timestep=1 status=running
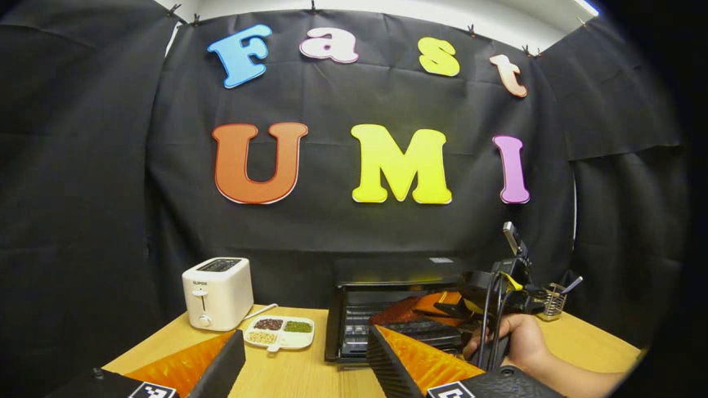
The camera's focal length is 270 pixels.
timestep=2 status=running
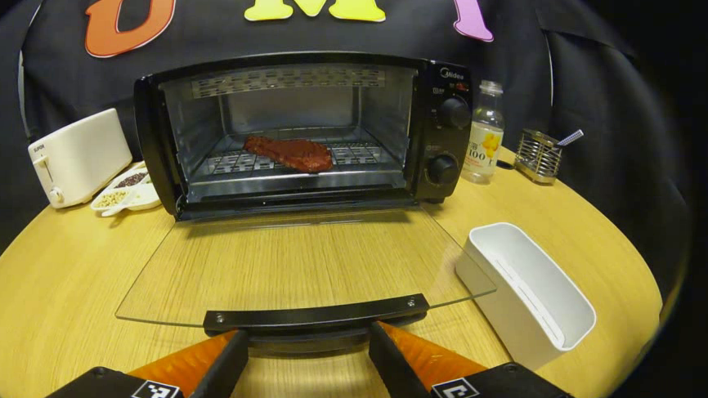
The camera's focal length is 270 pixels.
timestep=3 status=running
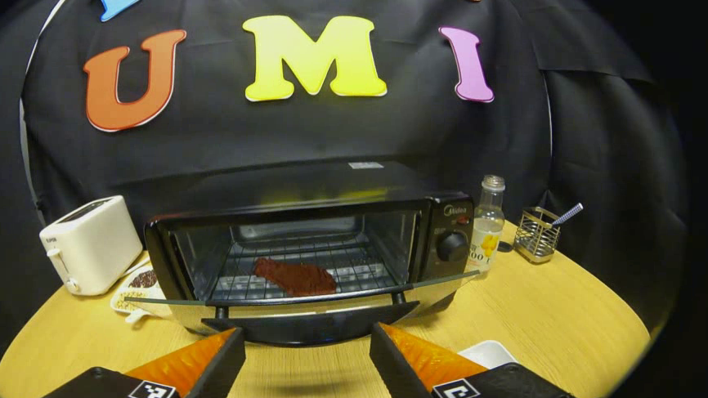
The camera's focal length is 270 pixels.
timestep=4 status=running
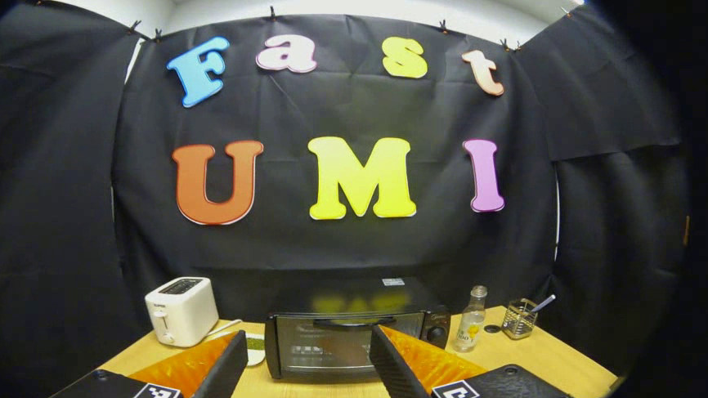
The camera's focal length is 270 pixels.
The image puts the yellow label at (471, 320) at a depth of 455 millimeters.
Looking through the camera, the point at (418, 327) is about 374 millimeters away.
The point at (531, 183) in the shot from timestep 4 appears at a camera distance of 812 millimeters.
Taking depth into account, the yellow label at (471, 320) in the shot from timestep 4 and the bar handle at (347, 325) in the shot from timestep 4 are 287 millimeters apart.
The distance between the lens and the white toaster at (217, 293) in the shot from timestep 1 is 443 millimeters.
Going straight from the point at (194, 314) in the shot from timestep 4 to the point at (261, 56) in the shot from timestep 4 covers 939 millimeters.
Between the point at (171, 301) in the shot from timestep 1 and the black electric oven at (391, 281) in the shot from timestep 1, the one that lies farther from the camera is the point at (171, 301) in the shot from timestep 1.
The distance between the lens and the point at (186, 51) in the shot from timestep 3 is 408 millimeters.
